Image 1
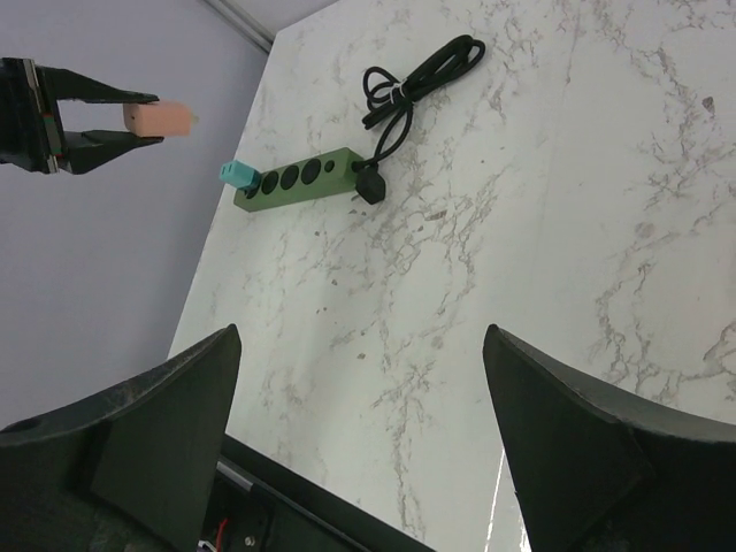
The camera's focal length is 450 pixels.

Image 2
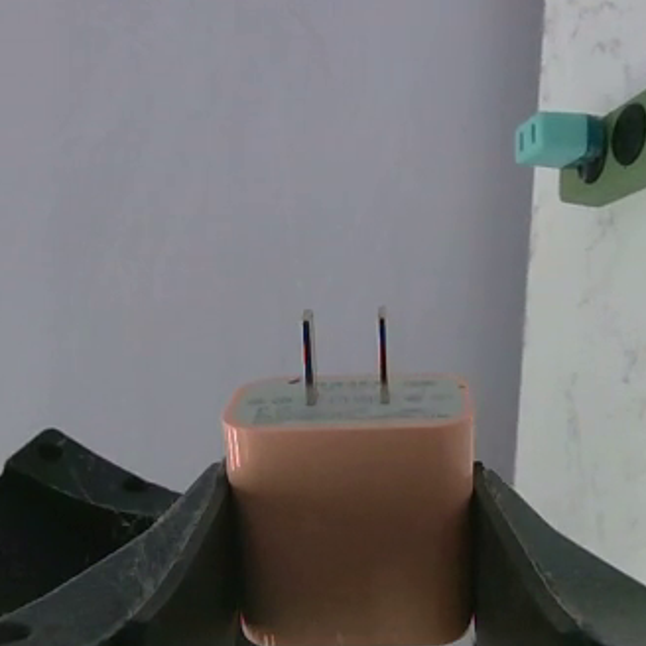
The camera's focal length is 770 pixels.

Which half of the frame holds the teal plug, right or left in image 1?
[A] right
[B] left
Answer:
B
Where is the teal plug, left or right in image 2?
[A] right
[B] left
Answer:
A
